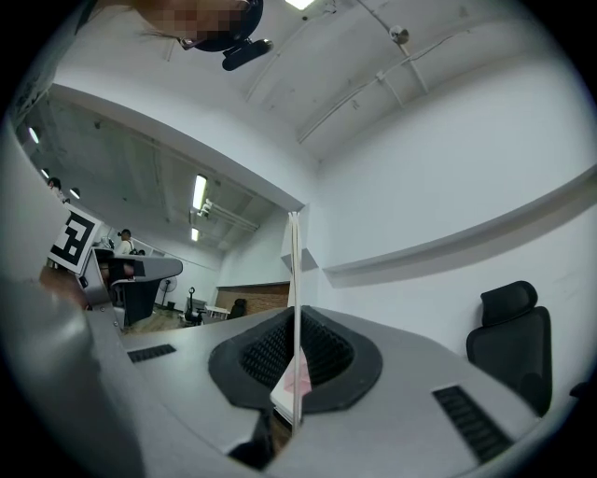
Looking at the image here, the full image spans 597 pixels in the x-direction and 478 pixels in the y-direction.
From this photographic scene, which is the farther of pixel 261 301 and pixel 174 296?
pixel 174 296

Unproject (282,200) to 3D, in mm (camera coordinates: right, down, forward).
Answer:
(-195, -399, 1447)

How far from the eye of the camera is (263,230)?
2.949 meters

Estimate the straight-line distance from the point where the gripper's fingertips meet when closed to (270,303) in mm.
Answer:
2076

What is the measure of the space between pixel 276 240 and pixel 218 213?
1753mm

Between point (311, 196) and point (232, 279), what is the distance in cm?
321.3

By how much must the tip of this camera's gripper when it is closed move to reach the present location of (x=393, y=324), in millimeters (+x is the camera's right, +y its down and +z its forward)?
(592, 494, 608)

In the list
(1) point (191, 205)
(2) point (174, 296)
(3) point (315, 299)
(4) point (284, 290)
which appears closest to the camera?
(3) point (315, 299)

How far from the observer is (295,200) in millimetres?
1427

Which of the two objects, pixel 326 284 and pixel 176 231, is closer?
pixel 326 284

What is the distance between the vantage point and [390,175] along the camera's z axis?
964mm

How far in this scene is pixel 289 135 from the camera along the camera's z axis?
5.644 feet

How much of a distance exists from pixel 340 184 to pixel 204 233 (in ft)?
17.378

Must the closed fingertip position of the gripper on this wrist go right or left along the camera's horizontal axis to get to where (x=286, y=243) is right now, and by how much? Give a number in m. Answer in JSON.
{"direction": "left", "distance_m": 0.139}

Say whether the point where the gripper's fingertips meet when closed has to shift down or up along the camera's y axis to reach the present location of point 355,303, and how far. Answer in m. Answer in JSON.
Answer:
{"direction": "down", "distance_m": 0.450}

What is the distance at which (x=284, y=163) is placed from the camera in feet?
4.805

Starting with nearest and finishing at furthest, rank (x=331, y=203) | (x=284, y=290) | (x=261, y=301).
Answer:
(x=331, y=203)
(x=284, y=290)
(x=261, y=301)

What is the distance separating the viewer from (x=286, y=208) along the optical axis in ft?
5.135

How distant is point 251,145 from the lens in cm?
121.8

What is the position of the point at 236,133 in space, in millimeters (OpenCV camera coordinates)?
(-634, -1029, 1133)

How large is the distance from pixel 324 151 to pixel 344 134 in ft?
1.237

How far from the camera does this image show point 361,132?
4.825 ft

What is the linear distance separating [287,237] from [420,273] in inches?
47.41

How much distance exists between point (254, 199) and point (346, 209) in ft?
7.439

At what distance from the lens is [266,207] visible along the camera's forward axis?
307.8 cm

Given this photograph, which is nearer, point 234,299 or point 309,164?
point 309,164

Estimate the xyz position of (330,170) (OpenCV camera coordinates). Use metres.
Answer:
(0.386, -0.872, 1.689)
